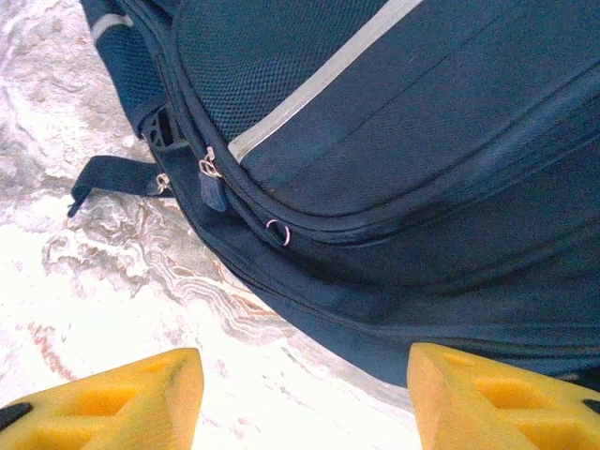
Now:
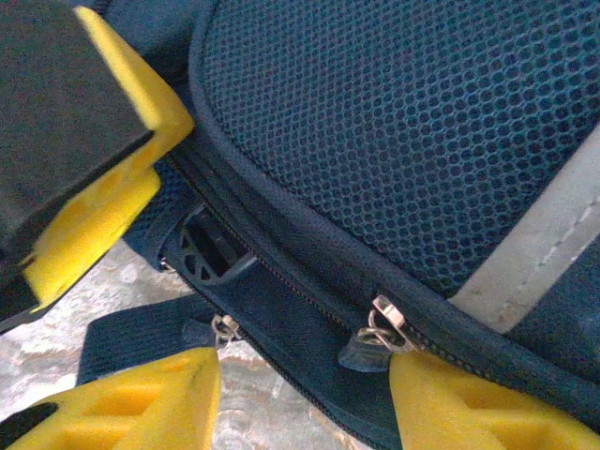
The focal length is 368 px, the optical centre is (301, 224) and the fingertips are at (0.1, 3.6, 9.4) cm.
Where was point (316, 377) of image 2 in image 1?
[197, 214]
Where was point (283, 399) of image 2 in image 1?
[192, 236]
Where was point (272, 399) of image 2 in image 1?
[186, 235]
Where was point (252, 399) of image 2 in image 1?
[175, 233]
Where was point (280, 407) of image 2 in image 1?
[189, 240]
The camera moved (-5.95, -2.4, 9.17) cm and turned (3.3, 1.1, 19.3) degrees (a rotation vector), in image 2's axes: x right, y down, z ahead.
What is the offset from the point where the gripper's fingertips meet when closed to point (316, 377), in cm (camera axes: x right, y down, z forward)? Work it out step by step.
Match in image 1: (197, 214)
Lens distortion: small
With the camera's turn undone = (197, 214) rotated by (-3.3, -1.1, -19.3) degrees = (195, 271)
Disparity in x = 195 - 316 = -121 px
Pixels from centre = 195 - 301 = -106 px
Depth = (focal length * move right - pixels from centre * move ahead) / disparity = (368 * (-5.95) - (-106) * 9.17) / (-121) = (-2189.6 - (-972.02)) / (-121) = -1217.58 / (-121) = 10.1 cm
Right of the camera = (x - centre x) * depth / focal length = (316 - 301) * 10.1 / 368 = 0.4 cm
Down from the camera = (y - centre y) * depth / focal length = (377 - 224) * 10.1 / 368 = 4.2 cm
Offset = (right, down, depth) - fingertips = (0.4, 4.2, 10.1) - (0.1, 3.6, 9.4) = (0.3, 0.6, 0.7) cm
Between the fingers? yes
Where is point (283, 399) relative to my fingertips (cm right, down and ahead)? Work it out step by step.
Match in image 1: (192, 236)
Lens distortion: small
With the camera's turn undone = (192, 236) rotated by (-3.3, -1.1, -19.3) degrees = (197, 294)
Disparity in y = 294 - 399 = -105 px
Pixels from centre = 294 - 224 = 70 px
Depth = (focal length * move down - pixels from centre * move ahead) / disparity = (368 * (-2.4) - 70 * 9.17) / (-105) = (-883.2 - 641.9) / (-105) = -1525.1 / (-105) = 14.5 cm
Right of the camera = (x - centre x) * depth / focal length = (283 - 301) * 14.5 / 368 = -0.7 cm
Down from the camera = (y - centre y) * depth / focal length = (399 - 224) * 14.5 / 368 = 6.9 cm
Offset = (right, down, depth) - fingertips = (-0.7, 6.9, 14.5) - (0.1, 3.6, 9.4) = (-0.8, 3.3, 5.1) cm
Between the fingers? no
